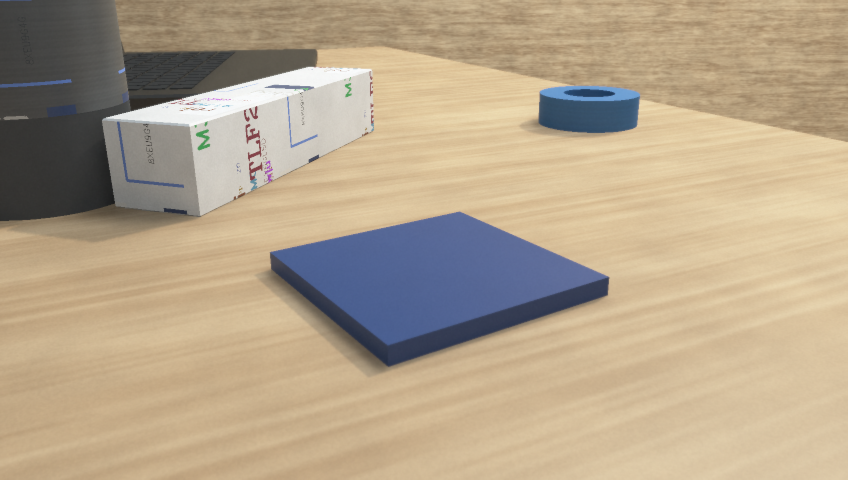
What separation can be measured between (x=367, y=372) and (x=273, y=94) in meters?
0.204

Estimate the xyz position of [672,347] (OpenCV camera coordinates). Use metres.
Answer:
(0.064, 0.028, 0.190)

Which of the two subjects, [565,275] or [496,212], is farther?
[496,212]

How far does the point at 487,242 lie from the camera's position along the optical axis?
0.246 metres

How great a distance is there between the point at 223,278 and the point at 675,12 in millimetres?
2444

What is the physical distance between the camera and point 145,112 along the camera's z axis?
304 mm

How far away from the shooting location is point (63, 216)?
0.970 ft

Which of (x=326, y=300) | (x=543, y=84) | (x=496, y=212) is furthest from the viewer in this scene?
(x=543, y=84)

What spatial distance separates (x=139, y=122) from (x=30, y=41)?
47 mm

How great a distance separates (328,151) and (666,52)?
7.490 feet

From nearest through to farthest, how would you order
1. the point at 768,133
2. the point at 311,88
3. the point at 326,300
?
the point at 326,300 < the point at 311,88 < the point at 768,133

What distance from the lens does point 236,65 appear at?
0.672 m

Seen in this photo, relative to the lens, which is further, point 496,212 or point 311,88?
point 311,88

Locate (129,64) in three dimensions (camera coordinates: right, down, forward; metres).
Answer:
(-0.273, -0.163, 0.677)

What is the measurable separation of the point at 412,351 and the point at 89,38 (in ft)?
0.650

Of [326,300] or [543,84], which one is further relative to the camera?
[543,84]

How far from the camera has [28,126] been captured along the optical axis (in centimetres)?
28.1

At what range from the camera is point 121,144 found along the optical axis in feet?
0.963

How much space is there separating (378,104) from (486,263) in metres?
0.333

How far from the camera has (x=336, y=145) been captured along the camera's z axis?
40.1cm

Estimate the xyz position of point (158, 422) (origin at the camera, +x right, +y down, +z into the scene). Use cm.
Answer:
(-5.8, 4.0, 16.0)

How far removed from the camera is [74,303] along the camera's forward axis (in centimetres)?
21.7

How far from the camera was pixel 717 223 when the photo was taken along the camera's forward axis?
0.282m
